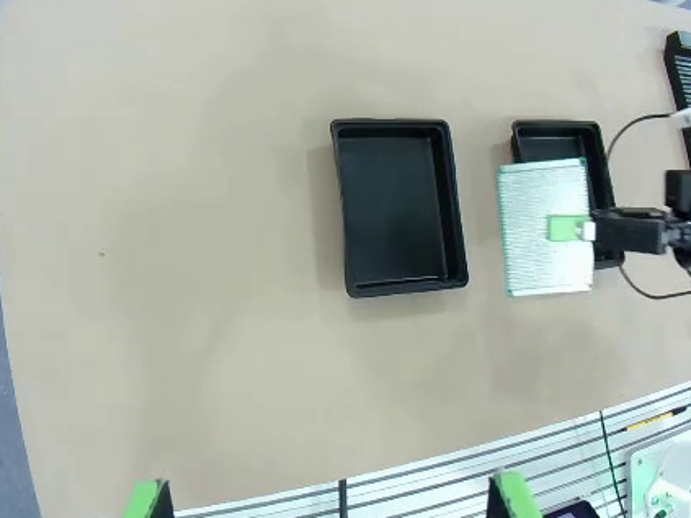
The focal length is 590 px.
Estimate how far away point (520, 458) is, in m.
0.824
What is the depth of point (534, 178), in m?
0.503
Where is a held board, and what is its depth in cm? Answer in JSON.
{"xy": [543, 229], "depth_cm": 50.6}
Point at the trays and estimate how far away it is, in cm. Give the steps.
Pixel: (399, 206)
Edge pixels: (391, 119), (408, 294)
Size in pixels = sqrt((408 - 391)**2 + (294 - 119)**2) = 176 px
Physical size ~ 19.3 cm
Depth = focal length * physical size / size in pixels = 590 * 19.3 / 176 = 64.7 cm
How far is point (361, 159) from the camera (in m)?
0.637
